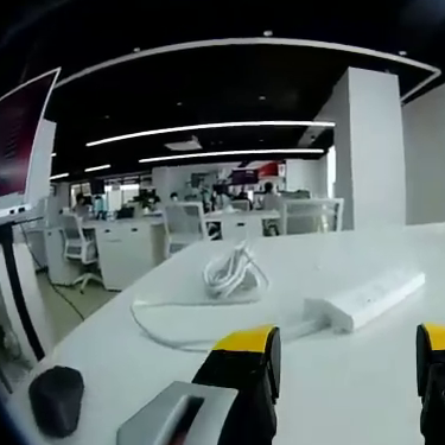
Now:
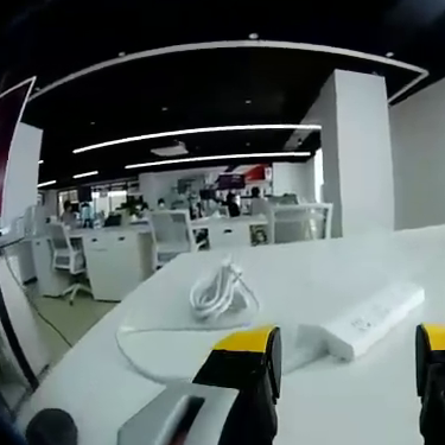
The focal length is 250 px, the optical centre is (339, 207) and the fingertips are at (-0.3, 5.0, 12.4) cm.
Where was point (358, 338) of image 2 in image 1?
[359, 310]
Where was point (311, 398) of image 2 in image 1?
[312, 370]
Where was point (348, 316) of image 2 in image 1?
[351, 292]
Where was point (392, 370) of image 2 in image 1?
[389, 342]
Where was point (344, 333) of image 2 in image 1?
[346, 306]
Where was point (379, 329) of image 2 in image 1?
[379, 304]
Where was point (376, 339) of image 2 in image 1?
[377, 314]
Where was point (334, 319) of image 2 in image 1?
[337, 294]
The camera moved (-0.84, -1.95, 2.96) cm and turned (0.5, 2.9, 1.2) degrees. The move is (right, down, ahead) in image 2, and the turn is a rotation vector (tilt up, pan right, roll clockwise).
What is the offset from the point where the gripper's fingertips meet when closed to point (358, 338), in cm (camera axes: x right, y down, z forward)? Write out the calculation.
Same point in image 1: (359, 310)
Lens distortion: too large to triangulate
Depth by eye ≈ 26.1 cm
Right of the camera ≈ 2.2 cm
Down from the camera ≈ 15.2 cm
Offset = (right, down, depth) - fingertips = (2.2, 15.2, 26.1) - (-0.3, 5.0, 12.4) = (2.5, 10.2, 13.7) cm
Between the fingers? no
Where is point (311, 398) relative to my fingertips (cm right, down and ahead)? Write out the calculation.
Same point in image 1: (312, 370)
Lens distortion: too large to triangulate
Depth by eye ≈ 17.7 cm
Right of the camera ≈ -2.6 cm
Down from the camera ≈ 17.3 cm
Offset = (right, down, depth) - fingertips = (-2.6, 17.3, 17.7) - (-0.3, 5.0, 12.4) = (-2.3, 12.3, 5.3) cm
Between the fingers? no
